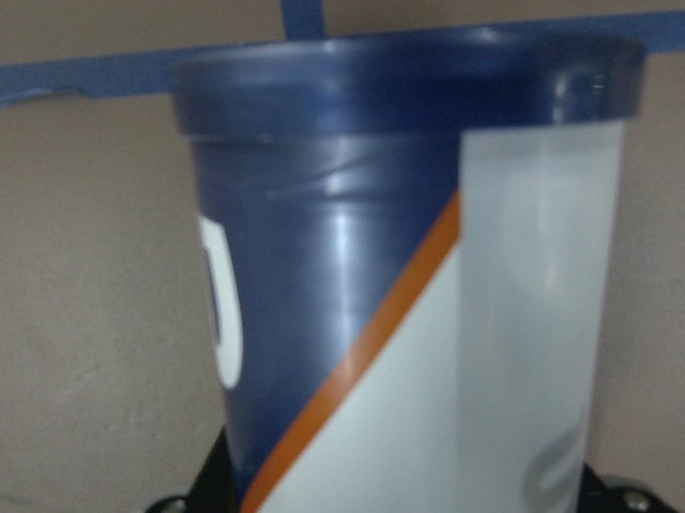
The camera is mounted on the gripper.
[request] Find which of point 304,293 and point 133,266 lies farther from the camera.
[reply] Point 133,266 is farther.
[request] Please compute the straight-line distance between point 565,40 and point 304,293. Round it.
[reply] It's about 9 cm.
[request] How much further from the lens than point 511,375 is point 48,145? Round it.
[reply] 2 cm.
[request] What's the depth to point 565,40? Round it.
[reply] 12 cm from the camera.
[request] Tell me how far into the scene point 331,124 sits, measured from the camera. Round it.
[reply] That's 9 cm.
[request] what is distance of point 59,368 to the camera
Round it.
[reply] I'd say 15 cm.
[request] Based on this photo, what's the distance between point 59,368 and point 133,266? Round it.
[reply] 4 cm
[request] I'm wondering how far point 511,375 is from point 331,124. Round it.
[reply] Around 7 cm, point to point.
